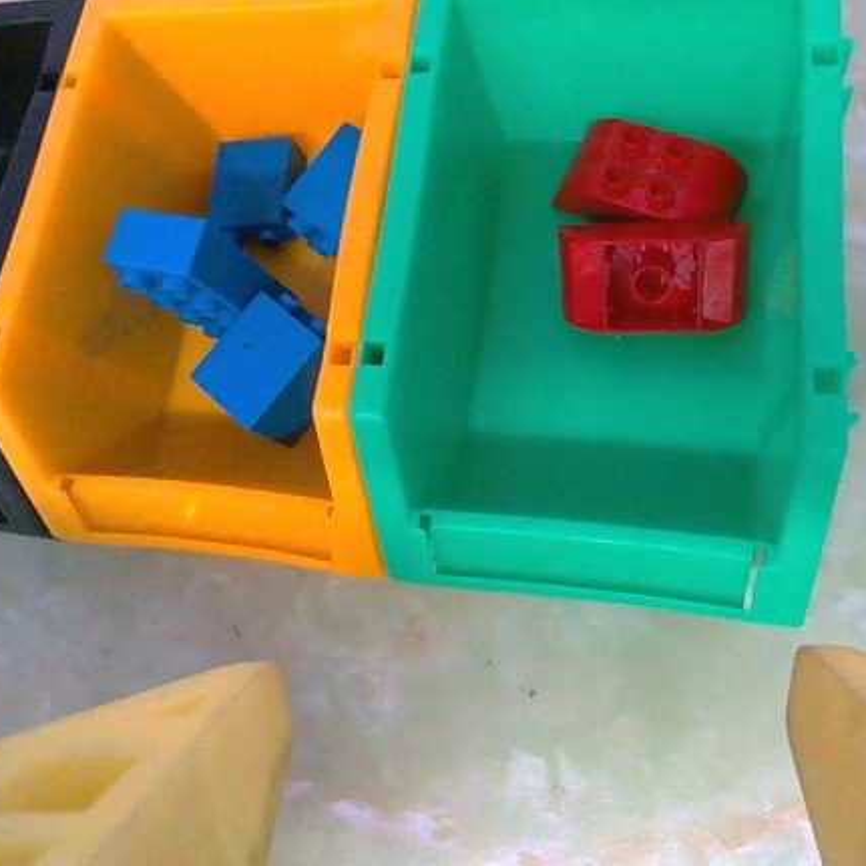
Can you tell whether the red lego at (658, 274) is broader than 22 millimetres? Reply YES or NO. YES
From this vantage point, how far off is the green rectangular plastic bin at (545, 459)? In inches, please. Roughly 10.5 inches.
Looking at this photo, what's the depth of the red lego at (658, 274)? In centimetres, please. That's 25.0 centimetres.
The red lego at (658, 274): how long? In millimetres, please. around 58 millimetres
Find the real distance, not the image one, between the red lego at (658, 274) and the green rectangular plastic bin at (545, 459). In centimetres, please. The distance is about 7.2 centimetres.
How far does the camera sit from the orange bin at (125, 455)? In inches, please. Approximately 11.0 inches.
